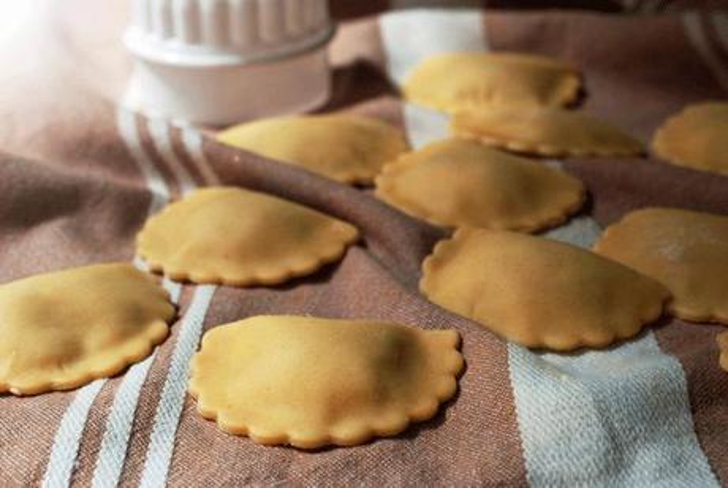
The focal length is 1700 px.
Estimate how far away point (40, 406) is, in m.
0.474
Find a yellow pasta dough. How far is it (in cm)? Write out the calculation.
Pixel: (323, 379)
Endpoints: (190, 382), (456, 376)
Span in pixels = √((456 − 190)² + (382 − 376)²) = 266 px
Actual span ≈ 7.4 cm
Depth = focal length × actual span ÷ span in pixels = 1700 × 7.4 ÷ 266 = 47.3 cm
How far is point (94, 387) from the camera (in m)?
0.482
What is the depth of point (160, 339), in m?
0.506
